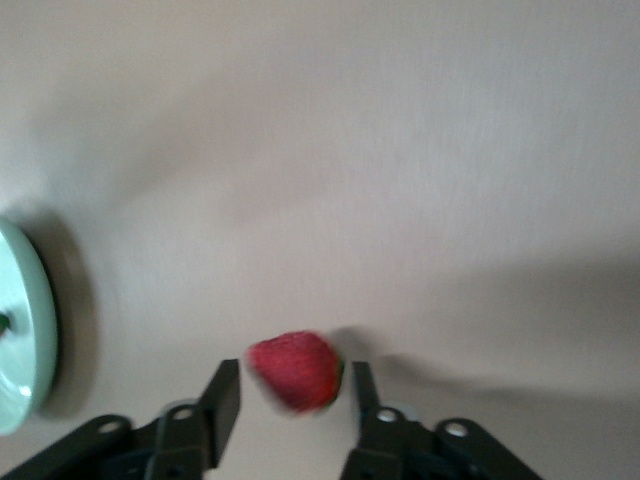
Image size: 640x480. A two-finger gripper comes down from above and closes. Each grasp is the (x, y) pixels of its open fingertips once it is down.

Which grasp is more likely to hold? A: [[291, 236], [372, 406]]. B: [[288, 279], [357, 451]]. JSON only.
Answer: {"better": "B", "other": "slips"}

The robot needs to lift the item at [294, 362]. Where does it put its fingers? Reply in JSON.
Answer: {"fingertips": [[310, 414], [327, 308]]}

